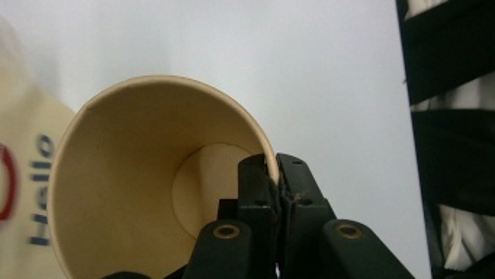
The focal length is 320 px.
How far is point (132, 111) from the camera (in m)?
0.111
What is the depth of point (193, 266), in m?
0.061
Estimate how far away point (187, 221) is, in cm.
19.0
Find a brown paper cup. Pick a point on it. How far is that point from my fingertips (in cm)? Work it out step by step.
Where the fingertips would meet: pixel (266, 192), depth: about 11.4 cm
Brown paper cup: pixel (158, 138), depth: about 15.4 cm
Ahead = object depth - fingertip depth = 15.4 - 11.4 = 4.0 cm
Right of the fingertips: about -4.9 cm
Down from the fingertips: about -2.4 cm
Total distance = sqrt(ahead^2 + right^2 + down^2) = sqrt(4.0^2 + (-4.9)^2 + (-2.4)^2) = 6.8 cm
